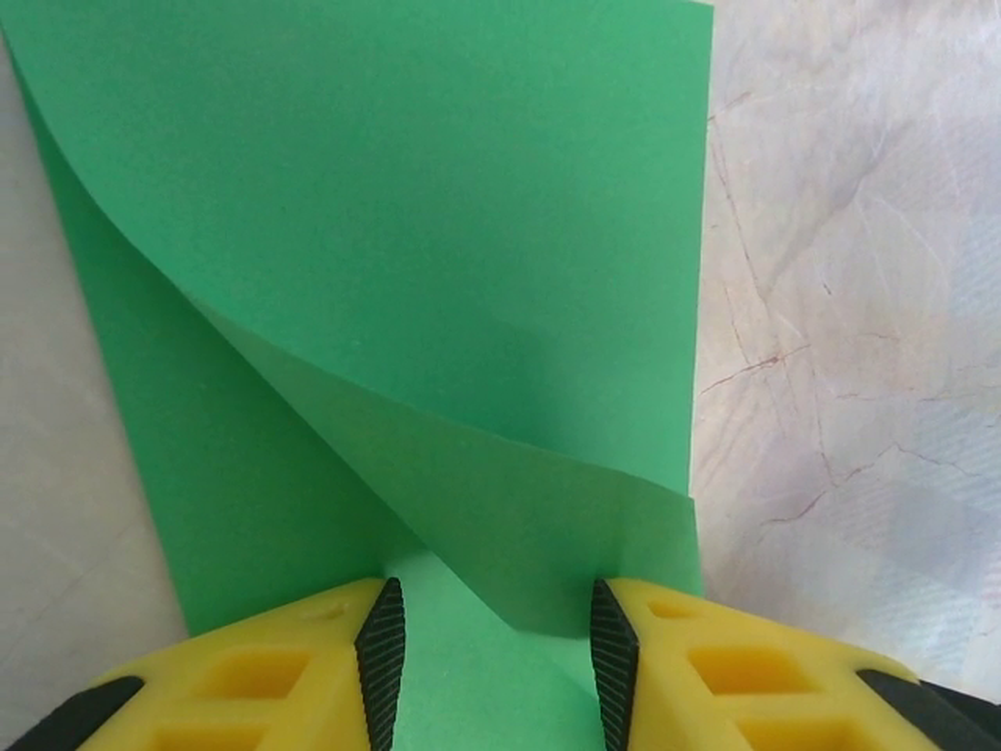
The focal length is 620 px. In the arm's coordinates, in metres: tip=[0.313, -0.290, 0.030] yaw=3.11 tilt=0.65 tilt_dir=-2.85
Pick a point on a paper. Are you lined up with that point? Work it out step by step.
Paper: at (426, 207)
Where the gripper would land if it went straight down: (462, 581)
Error right in the image ≈ -0.005 m
Error up in the image ≈ 0.058 m
Image right, in the arm's axes = (cos(yaw), sin(yaw)) = (cos(3.11), sin(3.11)) = (-1.000, 0.032)
Image up, in the arm's axes = (-sin(yaw), cos(yaw)) = (-0.032, -1.000)
Move = error right · image right + error up · image up = -0.005 · (-1.000, 0.032) + 0.058 · (-0.032, -1.000) = (0.003, -0.058) m
New position = tip + move = (0.313, -0.290) + (0.003, -0.058) = (0.316, -0.348) m
Distance to move = √(0.003² + (-0.058)²) = 0.058 m
Lined up (within 0.02 m)? 0.058 ≥ 0.02, so no
